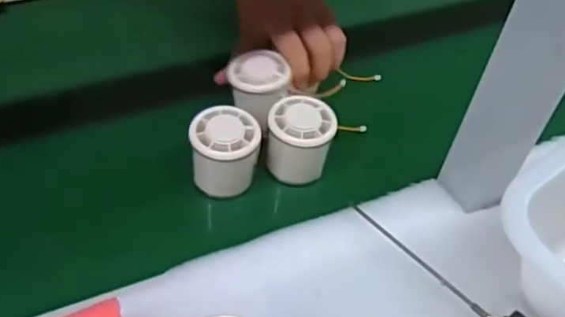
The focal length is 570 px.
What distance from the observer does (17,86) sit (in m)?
0.696

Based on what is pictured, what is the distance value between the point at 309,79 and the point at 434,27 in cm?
23.4

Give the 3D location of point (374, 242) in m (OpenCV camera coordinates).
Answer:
(0.069, 0.063, 0.453)

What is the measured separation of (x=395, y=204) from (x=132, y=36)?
0.469 meters

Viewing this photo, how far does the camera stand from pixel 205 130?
1.517 feet

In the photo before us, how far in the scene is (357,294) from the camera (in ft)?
1.397

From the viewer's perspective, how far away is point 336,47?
1.746 ft

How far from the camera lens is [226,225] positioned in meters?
0.540

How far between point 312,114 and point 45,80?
40.6 cm

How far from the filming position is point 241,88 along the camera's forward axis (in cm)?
50.4

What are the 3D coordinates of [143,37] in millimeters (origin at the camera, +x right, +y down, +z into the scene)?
(-198, -172, 788)

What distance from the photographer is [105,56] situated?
762 millimetres

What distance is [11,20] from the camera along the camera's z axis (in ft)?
2.123

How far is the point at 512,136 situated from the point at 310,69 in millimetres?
179

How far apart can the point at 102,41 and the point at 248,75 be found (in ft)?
1.102

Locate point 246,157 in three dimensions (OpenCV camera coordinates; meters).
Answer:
(-0.031, -0.002, 0.472)

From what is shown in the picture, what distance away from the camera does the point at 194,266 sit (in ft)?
1.440
